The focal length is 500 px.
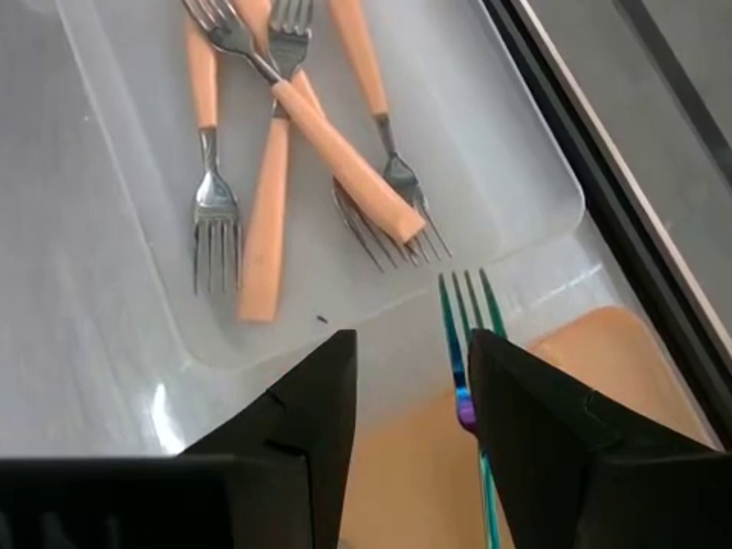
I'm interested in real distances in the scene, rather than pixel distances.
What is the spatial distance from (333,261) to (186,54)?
146 mm

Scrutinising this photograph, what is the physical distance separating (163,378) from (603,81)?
1.453m

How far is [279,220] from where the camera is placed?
0.847ft

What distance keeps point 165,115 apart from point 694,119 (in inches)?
60.72

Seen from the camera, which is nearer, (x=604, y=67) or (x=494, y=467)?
(x=494, y=467)

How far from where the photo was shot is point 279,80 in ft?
0.904

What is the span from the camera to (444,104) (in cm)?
29.4

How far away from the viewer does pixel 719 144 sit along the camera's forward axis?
136.1 centimetres

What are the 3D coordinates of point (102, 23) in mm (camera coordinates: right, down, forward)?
(-150, -143, 285)

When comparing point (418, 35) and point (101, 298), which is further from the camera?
point (418, 35)

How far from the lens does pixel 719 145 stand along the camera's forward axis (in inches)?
53.53

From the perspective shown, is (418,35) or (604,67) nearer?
(418,35)

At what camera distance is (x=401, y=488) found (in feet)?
0.809

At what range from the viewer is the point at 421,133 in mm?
289

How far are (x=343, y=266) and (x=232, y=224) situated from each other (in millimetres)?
62

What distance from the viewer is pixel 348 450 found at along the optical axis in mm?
90

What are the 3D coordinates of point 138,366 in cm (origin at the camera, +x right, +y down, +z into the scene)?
(-11.2, 4.5, 24.6)

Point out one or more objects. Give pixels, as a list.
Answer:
- teal fork [464, 328]
- orange tray [587, 377]
